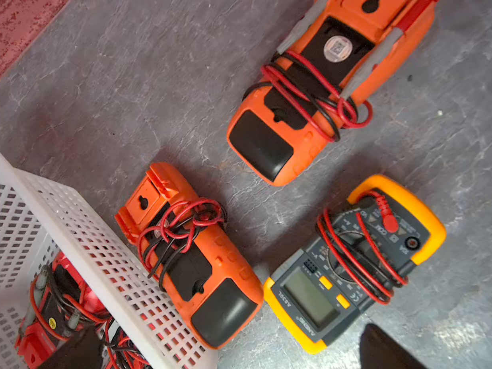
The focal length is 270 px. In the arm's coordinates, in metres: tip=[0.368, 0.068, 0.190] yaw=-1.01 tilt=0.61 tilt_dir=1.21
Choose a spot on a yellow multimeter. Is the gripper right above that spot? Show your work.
Yellow multimeter: at (345, 272)
Going straight down, the gripper lands at: (294, 255)
Offset right in the image ≈ 0.041 m
Offset up in the image ≈ -0.008 m
Image right, in the arm's axes = (cos(yaw), sin(yaw)) = (cos(-1.01), sin(-1.01)) = (0.532, -0.847)
Image up, in the arm's axes = (-sin(yaw), cos(yaw)) = (0.847, 0.532)
Move = offset right × image right + offset up × image up = 0.041 × (0.532, -0.847) + (-0.008) × (0.847, 0.532) = (0.015, -0.039) m
Target = tip + move = (0.368, 0.068) + (0.015, -0.039) = (0.383, 0.029) m
Distance to move = √(0.015² + (-0.039)²) = 0.042 m
Lined up (within 0.02 m)? 0.042 ≥ 0.02, so no
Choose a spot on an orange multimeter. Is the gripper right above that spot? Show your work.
Orange multimeter: at (210, 282)
Going straight down, the gripper lands at: (294, 255)
Offset right in the image ≈ -0.066 m
Offset up in the image ≈ -0.024 m
Image right, in the arm's axes = (cos(yaw), sin(yaw)) = (cos(-1.01), sin(-1.01)) = (0.532, -0.847)
Image up, in the arm's axes = (-sin(yaw), cos(yaw)) = (0.847, 0.532)
Move = offset right × image right + offset up × image up = -0.066 × (0.532, -0.847) + (-0.024) × (0.847, 0.532) = (-0.055, 0.043) m
Target = tip + move = (0.368, 0.068) + (-0.055, 0.043) = (0.313, 0.111) m
Distance to move = √((-0.055)² + 0.043²) = 0.070 m
Lined up (within 0.02 m)? 0.070 ≥ 0.02, so no
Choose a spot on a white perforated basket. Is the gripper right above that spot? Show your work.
White perforated basket: at (14, 216)
Going straight down, the gripper lands at: (294, 255)
Offset right in the image ≈ -0.346 m
Offset up in the image ≈ 0.018 m
Image right, in the arm's axes = (cos(yaw), sin(yaw)) = (cos(-1.01), sin(-1.01)) = (0.532, -0.847)
Image up, in the arm's axes = (-sin(yaw), cos(yaw)) = (0.847, 0.532)
Move = offset right × image right + offset up × image up = -0.346 × (0.532, -0.847) + 0.018 × (0.847, 0.532) = (-0.169, 0.303) m
Target = tip + move = (0.368, 0.068) + (-0.169, 0.303) = (0.199, 0.371) m
Distance to move = √((-0.169)² + 0.303²) = 0.347 m
Lined up (within 0.02 m)? 0.347 ≥ 0.02, so no
